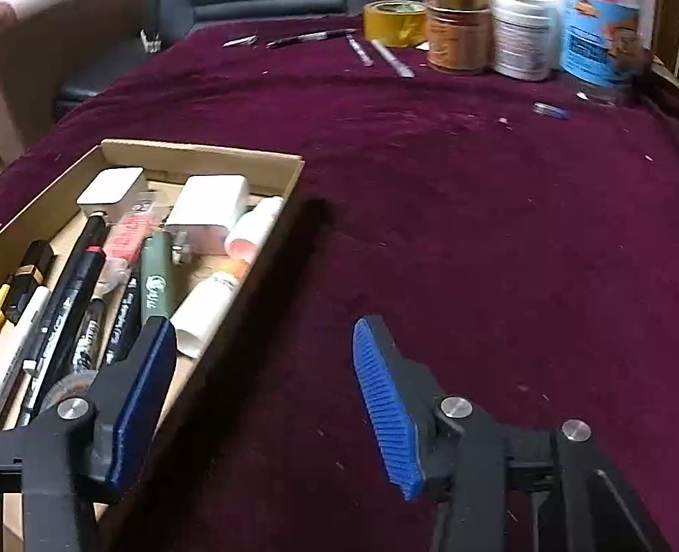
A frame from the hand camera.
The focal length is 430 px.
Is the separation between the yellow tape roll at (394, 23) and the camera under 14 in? No
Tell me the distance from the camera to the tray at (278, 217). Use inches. 9.9 in
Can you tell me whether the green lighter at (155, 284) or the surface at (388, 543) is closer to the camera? The surface at (388, 543)
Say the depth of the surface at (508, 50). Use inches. 17.0 in
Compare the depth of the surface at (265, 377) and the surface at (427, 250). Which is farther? The surface at (427, 250)
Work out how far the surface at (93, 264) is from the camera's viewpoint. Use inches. 9.3 in
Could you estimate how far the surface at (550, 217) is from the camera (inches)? 11.4 in
